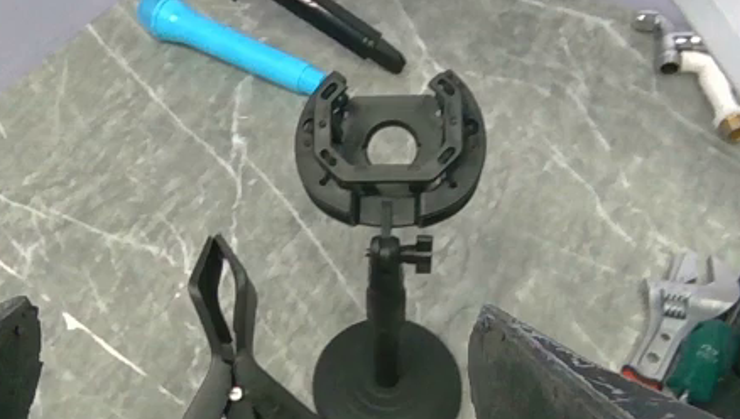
Operator: depth of the surface at (507, 267)
Report lengths in centimetres. Just the number.
Robot: 61.2
Operator: depth of the surface at (355, 49)
Report lengths in centimetres. Just the number.
Robot: 73.2
Operator: depth of the surface at (438, 399)
Report lengths in centimetres. Just the number.
Robot: 53.3
Operator: depth of the surface at (463, 27)
Report lengths in centimetres. Just the number.
Robot: 79.4
Operator: depth of the surface at (222, 355)
Report lengths in centimetres. Just the number.
Robot: 22.4
Operator: depth of the surface at (593, 166)
Report lengths in centimetres. Just the number.
Robot: 67.6
